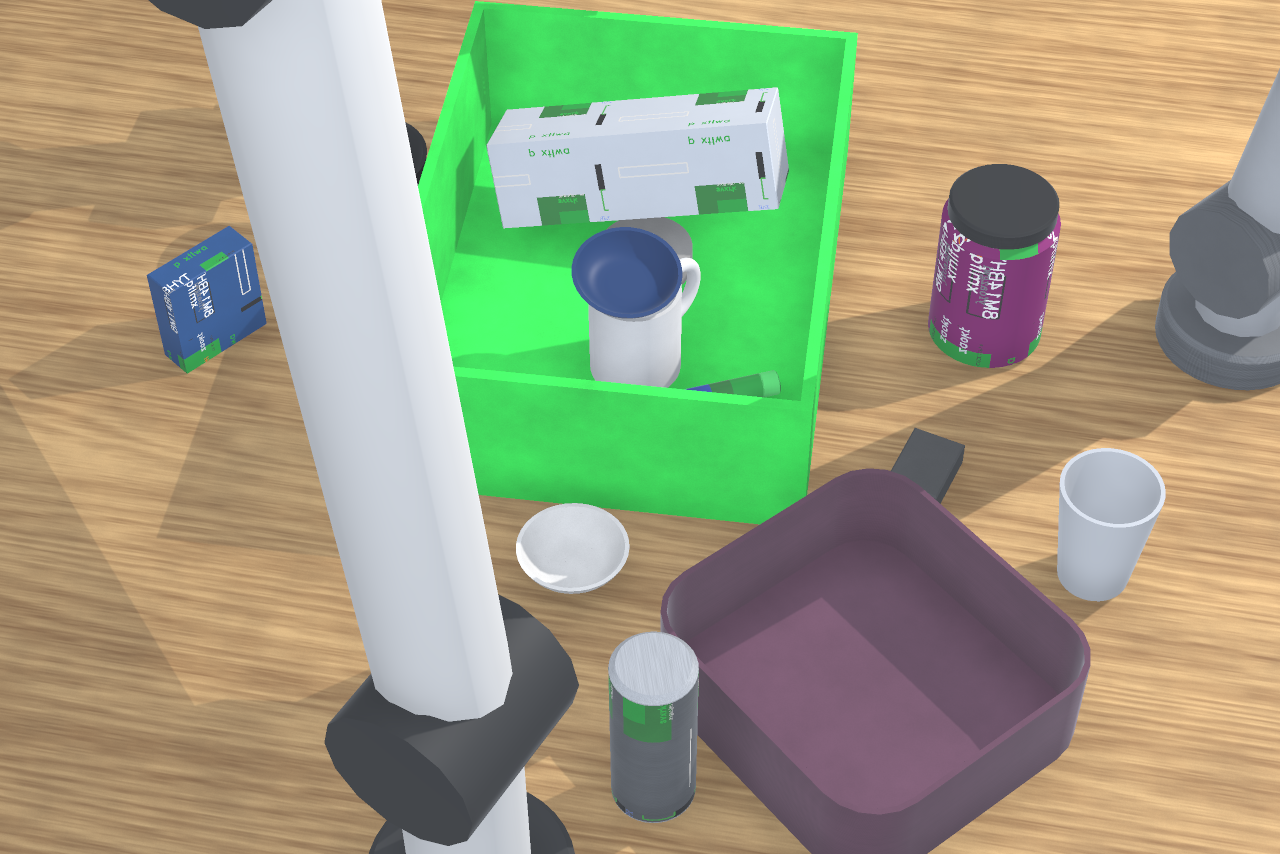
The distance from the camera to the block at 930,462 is 5.1 ft.
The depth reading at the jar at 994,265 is 5.2 ft.
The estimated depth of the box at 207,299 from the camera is 5.3 ft.
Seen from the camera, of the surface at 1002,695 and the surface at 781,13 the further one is the surface at 781,13.
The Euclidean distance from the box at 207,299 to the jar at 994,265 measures 1.9 ft.
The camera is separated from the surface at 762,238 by 5.7 ft.
